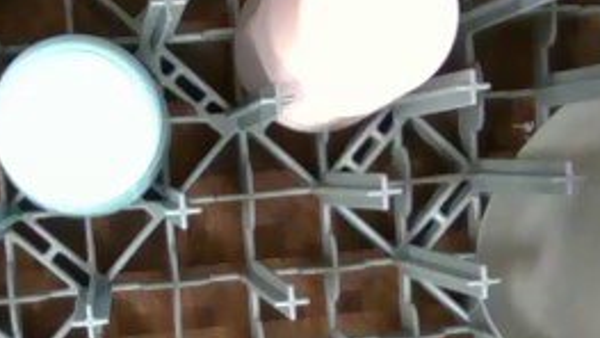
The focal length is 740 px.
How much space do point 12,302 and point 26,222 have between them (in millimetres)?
38

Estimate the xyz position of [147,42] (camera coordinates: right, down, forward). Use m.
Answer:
(-0.069, -0.056, 0.332)

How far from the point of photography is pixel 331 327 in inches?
14.33

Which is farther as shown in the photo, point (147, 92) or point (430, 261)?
point (430, 261)

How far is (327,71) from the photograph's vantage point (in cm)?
27.0

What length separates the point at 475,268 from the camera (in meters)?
0.300

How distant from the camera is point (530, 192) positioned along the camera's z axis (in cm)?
33.2

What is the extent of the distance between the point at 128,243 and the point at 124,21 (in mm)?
102

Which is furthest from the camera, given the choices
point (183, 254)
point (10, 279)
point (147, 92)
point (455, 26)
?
point (183, 254)

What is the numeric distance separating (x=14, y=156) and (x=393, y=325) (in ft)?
0.703

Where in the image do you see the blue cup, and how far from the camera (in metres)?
(78, 124), 0.241 metres

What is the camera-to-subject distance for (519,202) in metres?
0.364

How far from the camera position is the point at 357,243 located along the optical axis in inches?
14.58

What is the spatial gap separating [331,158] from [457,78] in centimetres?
7.5

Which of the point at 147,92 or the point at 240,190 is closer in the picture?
the point at 147,92

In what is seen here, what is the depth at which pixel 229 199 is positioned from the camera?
0.352 m

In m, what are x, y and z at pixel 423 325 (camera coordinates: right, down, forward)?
(0.060, 0.078, 0.378)

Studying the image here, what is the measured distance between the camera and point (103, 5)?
338mm
